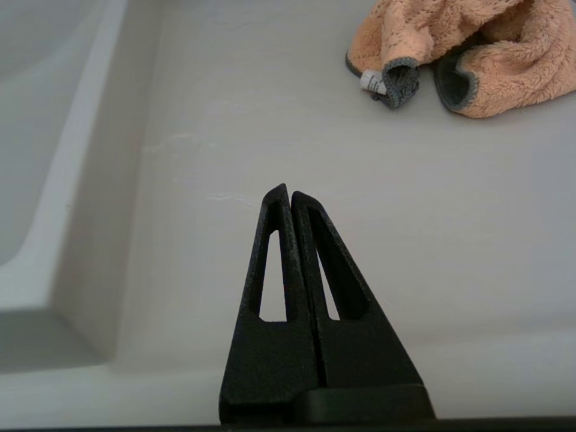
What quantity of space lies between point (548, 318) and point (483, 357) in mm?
41

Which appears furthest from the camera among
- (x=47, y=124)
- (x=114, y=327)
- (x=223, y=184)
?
(x=47, y=124)

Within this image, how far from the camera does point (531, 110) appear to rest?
27.6 cm

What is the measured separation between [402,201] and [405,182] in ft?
0.051

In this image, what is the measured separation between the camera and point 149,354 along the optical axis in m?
0.186

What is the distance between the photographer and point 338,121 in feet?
0.897

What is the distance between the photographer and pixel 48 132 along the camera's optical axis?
30.3cm

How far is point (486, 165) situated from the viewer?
249 millimetres

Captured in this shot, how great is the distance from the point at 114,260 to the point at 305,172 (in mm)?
124

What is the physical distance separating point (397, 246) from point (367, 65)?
145mm

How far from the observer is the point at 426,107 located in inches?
11.00

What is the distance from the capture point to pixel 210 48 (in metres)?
0.330

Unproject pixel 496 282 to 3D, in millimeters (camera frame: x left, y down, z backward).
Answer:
(-107, 34, -204)

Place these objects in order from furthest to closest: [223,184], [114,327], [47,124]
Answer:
[47,124] → [223,184] → [114,327]

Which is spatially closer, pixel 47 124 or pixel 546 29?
pixel 546 29

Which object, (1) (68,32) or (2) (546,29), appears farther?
(1) (68,32)

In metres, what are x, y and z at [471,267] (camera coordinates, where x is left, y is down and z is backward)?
(-0.096, 0.027, -0.209)

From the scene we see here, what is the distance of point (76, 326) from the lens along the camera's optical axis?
160 millimetres

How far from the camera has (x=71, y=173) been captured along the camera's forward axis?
178mm

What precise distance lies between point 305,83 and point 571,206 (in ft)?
0.629

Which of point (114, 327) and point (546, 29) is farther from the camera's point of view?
point (546, 29)

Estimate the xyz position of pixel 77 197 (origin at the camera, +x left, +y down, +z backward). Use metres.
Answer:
(0.098, -0.009, -0.173)

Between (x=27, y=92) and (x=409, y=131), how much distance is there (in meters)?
0.331
